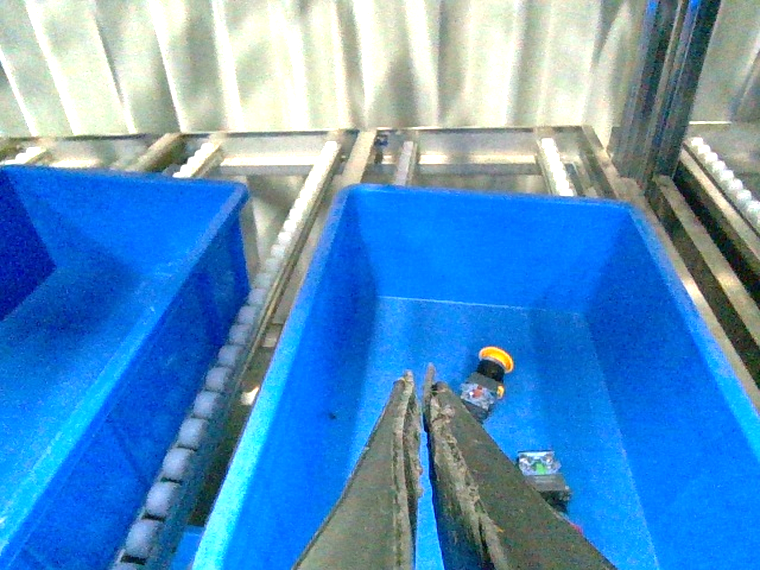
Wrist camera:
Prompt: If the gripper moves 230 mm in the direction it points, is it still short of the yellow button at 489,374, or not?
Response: yes

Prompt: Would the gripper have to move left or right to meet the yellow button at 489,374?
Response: right

